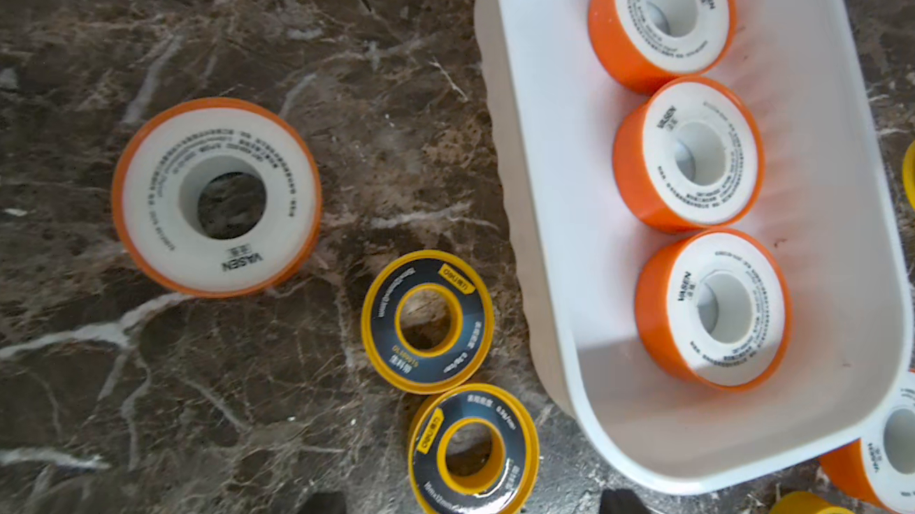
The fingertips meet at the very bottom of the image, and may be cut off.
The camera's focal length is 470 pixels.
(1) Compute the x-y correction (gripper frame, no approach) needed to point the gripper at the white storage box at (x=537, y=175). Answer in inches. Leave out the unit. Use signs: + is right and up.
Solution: (0.9, 1.3)
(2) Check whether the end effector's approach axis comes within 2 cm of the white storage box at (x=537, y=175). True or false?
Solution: false
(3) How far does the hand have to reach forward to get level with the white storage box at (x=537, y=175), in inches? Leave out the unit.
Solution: 3.8
